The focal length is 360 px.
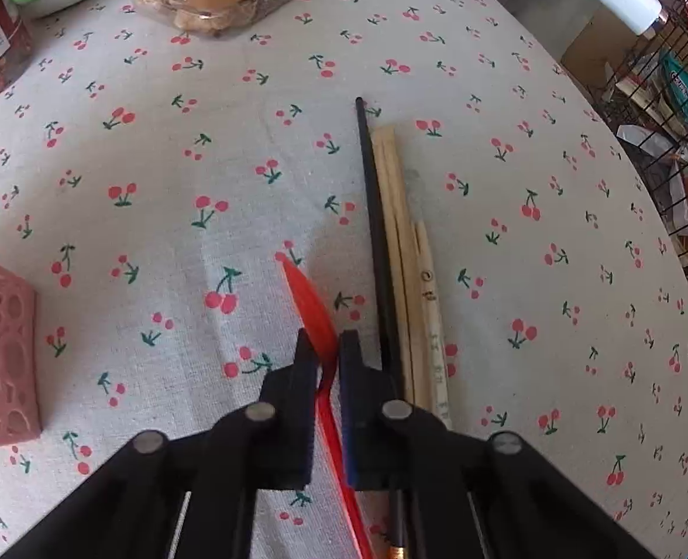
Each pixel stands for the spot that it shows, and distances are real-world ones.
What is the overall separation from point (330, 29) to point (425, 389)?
0.198 meters

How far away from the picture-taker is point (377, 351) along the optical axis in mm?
134

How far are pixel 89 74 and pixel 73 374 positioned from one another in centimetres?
16.2

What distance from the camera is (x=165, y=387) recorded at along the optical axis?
11.6 centimetres

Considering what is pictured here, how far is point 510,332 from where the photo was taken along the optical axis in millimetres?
144

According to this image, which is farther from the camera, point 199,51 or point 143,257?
point 199,51

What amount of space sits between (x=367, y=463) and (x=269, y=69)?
178mm

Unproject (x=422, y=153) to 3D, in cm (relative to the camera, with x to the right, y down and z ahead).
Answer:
(3.8, -6.0, 16.1)

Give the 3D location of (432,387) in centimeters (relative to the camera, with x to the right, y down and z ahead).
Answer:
(3.3, 4.1, 12.9)

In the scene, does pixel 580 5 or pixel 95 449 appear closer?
pixel 95 449

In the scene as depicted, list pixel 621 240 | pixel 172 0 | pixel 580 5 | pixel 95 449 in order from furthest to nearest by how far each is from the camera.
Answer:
pixel 580 5, pixel 621 240, pixel 172 0, pixel 95 449

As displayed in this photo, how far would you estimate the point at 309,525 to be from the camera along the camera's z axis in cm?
11.0

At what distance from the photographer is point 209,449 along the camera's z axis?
0.067 m

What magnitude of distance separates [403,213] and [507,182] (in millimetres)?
66

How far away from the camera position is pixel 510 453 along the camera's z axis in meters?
0.066

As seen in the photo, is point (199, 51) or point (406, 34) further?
point (406, 34)

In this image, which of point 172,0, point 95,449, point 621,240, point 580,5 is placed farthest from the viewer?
point 580,5

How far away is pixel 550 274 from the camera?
155 mm

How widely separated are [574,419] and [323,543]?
0.124 meters

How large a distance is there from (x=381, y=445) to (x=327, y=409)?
49 millimetres

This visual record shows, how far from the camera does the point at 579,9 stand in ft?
3.518

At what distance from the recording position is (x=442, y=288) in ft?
0.473

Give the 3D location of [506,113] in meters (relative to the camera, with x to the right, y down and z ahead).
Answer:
(0.097, -0.095, 0.181)
